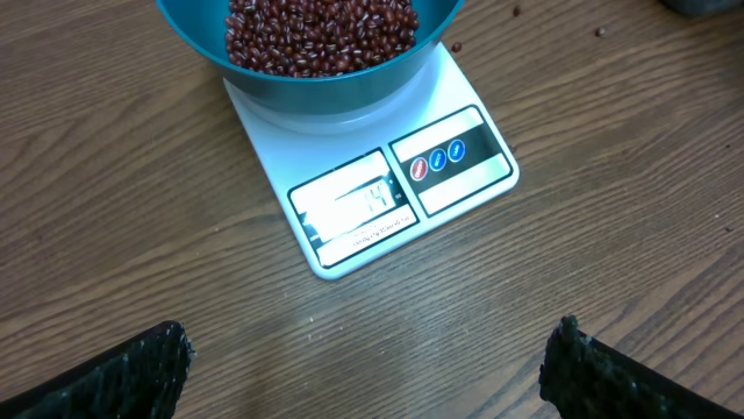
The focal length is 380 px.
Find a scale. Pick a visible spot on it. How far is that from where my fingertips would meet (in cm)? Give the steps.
Where the fingertips would meet: pixel (369, 344), depth ≈ 9.5 cm
Scale: pixel (380, 169), depth ≈ 24.6 cm
Forward = object depth - fingertip depth = 24.6 - 9.5 = 15.1 cm
Right of the fingertips ≈ 0.6 cm
Down from the fingertips ≈ -6.0 cm
Straight-line distance = sqrt(forward^2 + right^2 + down^2) = sqrt(15.1^2 + 0.6^2 + (-6.0)^2) = 16.3 cm
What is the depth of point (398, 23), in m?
0.242
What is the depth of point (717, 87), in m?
0.290
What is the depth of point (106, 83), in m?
0.286
